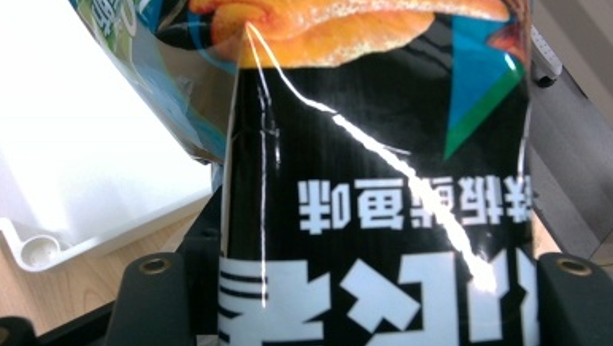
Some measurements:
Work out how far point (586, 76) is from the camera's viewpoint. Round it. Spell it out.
One hundred ten centimetres.
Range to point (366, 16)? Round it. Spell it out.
Six centimetres.
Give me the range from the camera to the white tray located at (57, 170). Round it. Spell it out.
Twenty-six centimetres.
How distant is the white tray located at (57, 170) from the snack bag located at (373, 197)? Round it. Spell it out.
Twenty-nine centimetres.
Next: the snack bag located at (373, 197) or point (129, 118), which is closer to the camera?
The snack bag located at (373, 197).
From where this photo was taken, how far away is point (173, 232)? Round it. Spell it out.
Twenty-eight centimetres.
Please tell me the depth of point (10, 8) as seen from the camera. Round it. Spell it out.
Thirty centimetres.
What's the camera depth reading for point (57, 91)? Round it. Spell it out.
Twenty-eight centimetres.
